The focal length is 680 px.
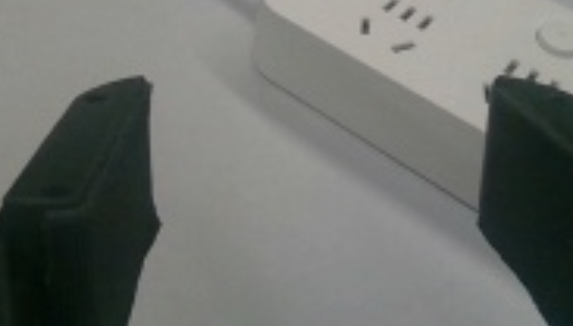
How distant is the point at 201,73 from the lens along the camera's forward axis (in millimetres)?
231

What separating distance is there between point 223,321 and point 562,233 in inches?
4.41

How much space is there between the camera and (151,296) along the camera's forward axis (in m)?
0.18

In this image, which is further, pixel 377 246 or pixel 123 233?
pixel 377 246

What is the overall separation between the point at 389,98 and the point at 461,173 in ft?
0.10

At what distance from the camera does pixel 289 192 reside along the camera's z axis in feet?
0.68

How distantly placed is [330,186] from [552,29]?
0.08 meters

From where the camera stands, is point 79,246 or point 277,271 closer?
point 79,246

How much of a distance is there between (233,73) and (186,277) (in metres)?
0.08

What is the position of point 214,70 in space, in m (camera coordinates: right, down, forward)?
(-0.025, -0.032, 0.232)

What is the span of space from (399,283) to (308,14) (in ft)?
0.27

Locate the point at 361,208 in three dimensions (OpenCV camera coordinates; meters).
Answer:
(0.022, 0.013, 0.205)

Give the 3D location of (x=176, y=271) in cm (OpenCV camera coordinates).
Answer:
(-3.0, 2.9, 18.7)

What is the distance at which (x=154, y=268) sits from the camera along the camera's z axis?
0.612 feet

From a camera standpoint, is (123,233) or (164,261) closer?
(123,233)

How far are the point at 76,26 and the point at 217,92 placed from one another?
0.196 feet

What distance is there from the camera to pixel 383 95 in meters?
0.20

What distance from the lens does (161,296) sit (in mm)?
182

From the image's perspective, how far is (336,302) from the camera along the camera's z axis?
7.35 inches

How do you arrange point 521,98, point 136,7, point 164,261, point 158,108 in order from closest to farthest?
point 521,98
point 164,261
point 158,108
point 136,7

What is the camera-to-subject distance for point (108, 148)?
7.9 cm

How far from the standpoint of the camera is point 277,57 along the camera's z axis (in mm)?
219

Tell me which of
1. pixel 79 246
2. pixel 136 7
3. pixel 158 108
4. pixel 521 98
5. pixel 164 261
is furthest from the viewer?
pixel 136 7
